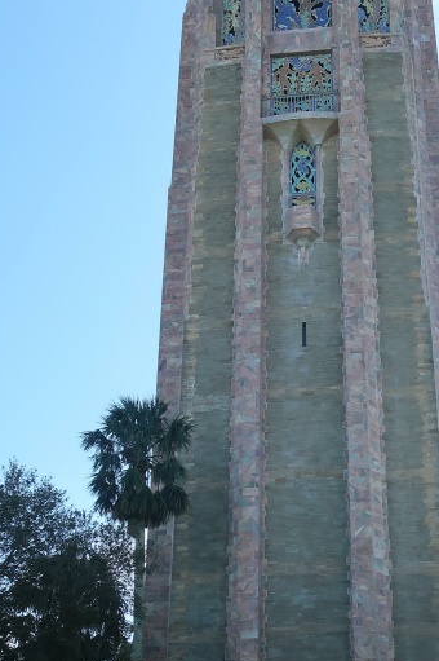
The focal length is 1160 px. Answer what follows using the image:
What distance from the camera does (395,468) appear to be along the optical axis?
1224 inches

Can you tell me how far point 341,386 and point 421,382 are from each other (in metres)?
2.25

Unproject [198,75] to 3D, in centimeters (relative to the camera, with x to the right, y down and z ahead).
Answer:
(-66, -824, 3884)

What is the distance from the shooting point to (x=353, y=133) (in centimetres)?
3517

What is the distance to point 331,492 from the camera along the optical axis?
3071 cm

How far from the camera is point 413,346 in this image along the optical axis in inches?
1296

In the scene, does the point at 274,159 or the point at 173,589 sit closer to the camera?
the point at 173,589

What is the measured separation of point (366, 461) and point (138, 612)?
770 cm

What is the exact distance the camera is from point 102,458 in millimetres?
28176

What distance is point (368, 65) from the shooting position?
124 feet

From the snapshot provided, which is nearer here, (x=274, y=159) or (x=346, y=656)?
(x=346, y=656)

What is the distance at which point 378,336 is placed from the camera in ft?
108

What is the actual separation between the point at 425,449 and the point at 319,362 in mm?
3952

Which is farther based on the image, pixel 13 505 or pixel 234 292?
pixel 234 292

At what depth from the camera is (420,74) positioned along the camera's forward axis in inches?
1513

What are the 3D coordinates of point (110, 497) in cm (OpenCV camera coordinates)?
(-259, 397, 2753)

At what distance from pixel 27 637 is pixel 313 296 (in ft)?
48.4

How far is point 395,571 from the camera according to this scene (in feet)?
97.2

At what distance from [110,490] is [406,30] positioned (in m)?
19.5

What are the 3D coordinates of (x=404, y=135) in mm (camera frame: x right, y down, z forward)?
(5733, -5976, 36263)

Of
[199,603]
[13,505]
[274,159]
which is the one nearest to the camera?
[13,505]

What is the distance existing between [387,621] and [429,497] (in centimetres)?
378

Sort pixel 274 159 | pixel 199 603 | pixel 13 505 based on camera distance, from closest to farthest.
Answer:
pixel 13 505, pixel 199 603, pixel 274 159
